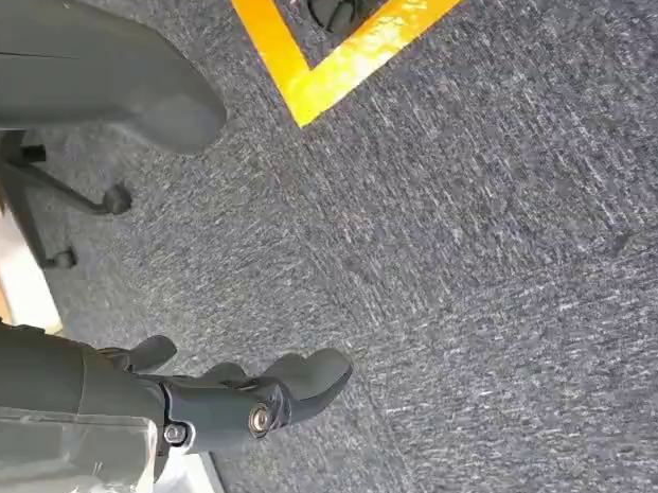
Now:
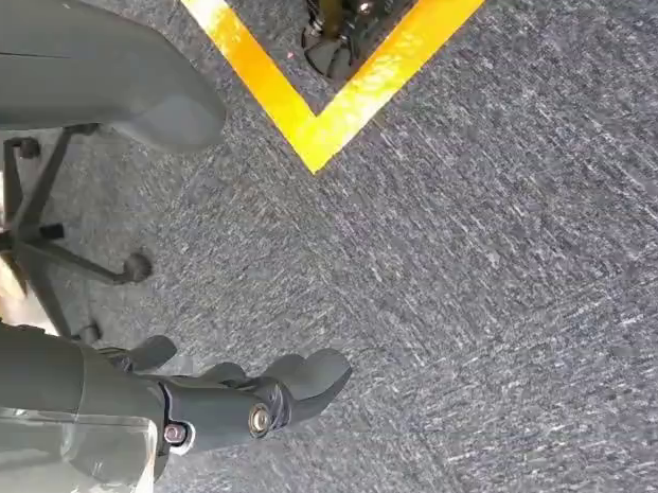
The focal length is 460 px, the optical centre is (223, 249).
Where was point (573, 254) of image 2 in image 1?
[530, 240]
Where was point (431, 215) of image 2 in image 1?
[407, 185]
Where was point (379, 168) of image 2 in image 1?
[365, 131]
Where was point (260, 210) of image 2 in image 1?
[244, 157]
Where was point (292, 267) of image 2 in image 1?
[268, 218]
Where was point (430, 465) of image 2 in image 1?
[370, 414]
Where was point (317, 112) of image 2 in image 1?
[312, 66]
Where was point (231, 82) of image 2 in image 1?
[230, 21]
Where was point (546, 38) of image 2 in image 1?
[545, 22]
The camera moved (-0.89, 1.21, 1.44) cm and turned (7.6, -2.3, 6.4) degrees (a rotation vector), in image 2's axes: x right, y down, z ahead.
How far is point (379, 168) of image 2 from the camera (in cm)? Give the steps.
In image 1: (365, 131)
Lens distortion: small
With the camera's turn undone = (365, 131) rotated by (-7.6, 2.3, -6.4) degrees = (371, 177)
Disparity in y = 177 − 168 = 9 px, too small to triangulate
Estimated depth ≈ 67.5 cm
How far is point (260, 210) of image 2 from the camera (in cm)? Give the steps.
In image 1: (244, 157)
Lens distortion: small
With the camera's turn undone = (244, 157) rotated by (-7.6, 2.3, -6.4) degrees = (255, 216)
Disparity in y = 216 − 210 = 6 px, too small to triangulate
Estimated depth ≈ 85.1 cm
